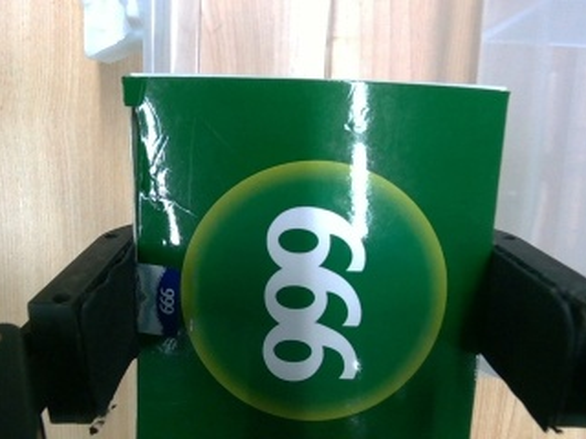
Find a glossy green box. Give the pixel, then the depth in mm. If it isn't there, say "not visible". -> [319, 266], 81 mm
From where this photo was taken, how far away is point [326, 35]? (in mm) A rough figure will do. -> 238 mm
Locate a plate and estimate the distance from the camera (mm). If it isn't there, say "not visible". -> not visible
